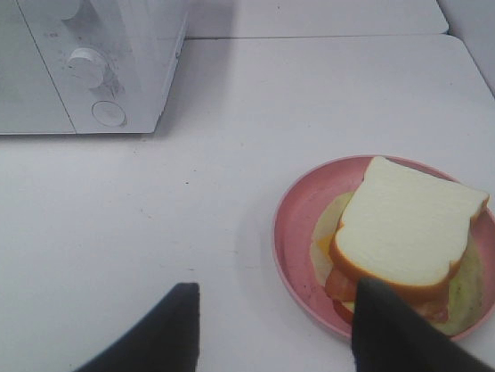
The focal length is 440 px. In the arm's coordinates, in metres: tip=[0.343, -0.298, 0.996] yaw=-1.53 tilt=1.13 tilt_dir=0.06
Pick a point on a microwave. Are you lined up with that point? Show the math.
Microwave: pixel (80, 66)
Where the gripper would land if it went straight down: below the image
Gap right in the image ≈ -0.187 m
Gap up in the image ≈ 0.336 m
Image right, in the arm's axes = (cos(yaw), sin(yaw)) = (cos(-1.53), sin(-1.53)) = (0.041, -0.999)
Image up, in the arm's axes = (-sin(yaw), cos(yaw)) = (0.999, 0.041)
Move = gap right × image right + gap up × image up = -0.187 × (0.041, -0.999) + 0.336 × (0.999, 0.041) = (0.328, 0.201) m
Goal = tip + move = (0.343, -0.298) + (0.328, 0.201) = (0.671, -0.097) m
Distance to move = √(0.328² + 0.201²) = 0.385 m
Lined up (within 0.02 m)? 0.385 ≥ 0.02, so no
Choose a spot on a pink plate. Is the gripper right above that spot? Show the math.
Pink plate: pixel (305, 200)
Where the gripper would land if it went straight down: below the image
Gap right in the image ≈ 0.032 m
Gap up in the image ≈ 0.252 m
Image right, in the arm's axes = (cos(yaw), sin(yaw)) = (cos(-1.53), sin(-1.53)) = (0.041, -0.999)
Image up, in the arm's axes = (-sin(yaw), cos(yaw)) = (0.999, 0.041)
Move = gap right × image right + gap up × image up = 0.032 × (0.041, -0.999) + 0.252 × (0.999, 0.041) = (0.253, -0.022) m
Goal = tip + move = (0.343, -0.298) + (0.253, -0.022) = (0.596, -0.320) m
Distance to move = √(0.253² + (-0.022)²) = 0.254 m
Lined up (within 0.02 m)? 0.254 ≥ 0.02, so no
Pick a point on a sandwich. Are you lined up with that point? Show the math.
Sandwich: pixel (398, 231)
Where the gripper would land if it went straight down: below the image
Gap right in the image ≈ 0.103 m
Gap up in the image ≈ 0.175 m
Image right, in the arm's axes = (cos(yaw), sin(yaw)) = (cos(-1.53), sin(-1.53)) = (0.041, -0.999)
Image up, in the arm's axes = (-sin(yaw), cos(yaw)) = (0.999, 0.041)
Move = gap right × image right + gap up × image up = 0.103 × (0.041, -0.999) + 0.175 × (0.999, 0.041) = (0.179, -0.096) m
Goal = tip + move = (0.343, -0.298) + (0.179, -0.096) = (0.522, -0.394) m
Distance to move = √(0.179² + (-0.096)²) = 0.203 m
Lined up (within 0.02 m)? 0.203 ≥ 0.02, so no
